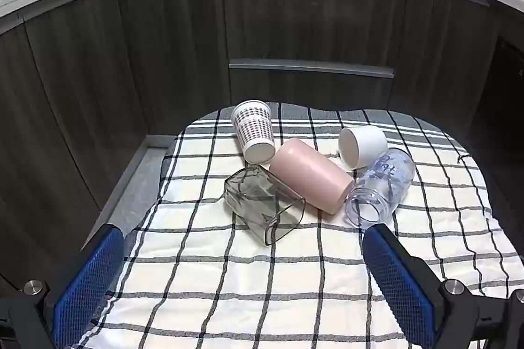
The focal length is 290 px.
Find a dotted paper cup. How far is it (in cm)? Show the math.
Location: (253, 128)
Endpoints: (235, 134), (272, 130)
Size in pixels = √((272 - 235)² + (134 - 130)²) = 37 px
True size ≈ 6.3 cm
Distance = focal length × true size / size in pixels = 290 × 6.3 / 37 = 49.4 cm
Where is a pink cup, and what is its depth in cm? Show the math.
Location: (310, 176)
Endpoints: (277, 150), (344, 200)
Size in pixels = √((344 - 277)² + (200 - 150)²) = 84 px
True size ≈ 11.5 cm
Distance = focal length × true size / size in pixels = 290 × 11.5 / 84 = 39.7 cm
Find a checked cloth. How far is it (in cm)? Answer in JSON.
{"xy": [227, 318], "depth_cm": 27.7}
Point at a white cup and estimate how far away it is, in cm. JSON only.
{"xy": [363, 145], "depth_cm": 41.7}
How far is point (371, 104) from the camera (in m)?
1.003
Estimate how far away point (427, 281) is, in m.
0.068
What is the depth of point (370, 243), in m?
0.100
